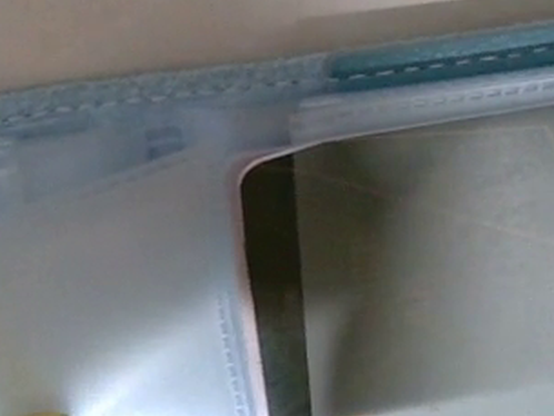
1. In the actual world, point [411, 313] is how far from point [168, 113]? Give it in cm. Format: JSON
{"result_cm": 4.1}
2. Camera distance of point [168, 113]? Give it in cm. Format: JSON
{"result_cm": 8.4}
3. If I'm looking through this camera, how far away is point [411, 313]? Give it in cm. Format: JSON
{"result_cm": 9.6}
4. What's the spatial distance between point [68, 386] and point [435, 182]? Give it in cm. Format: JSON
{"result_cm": 5.4}
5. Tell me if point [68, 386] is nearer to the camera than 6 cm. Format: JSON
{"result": false}
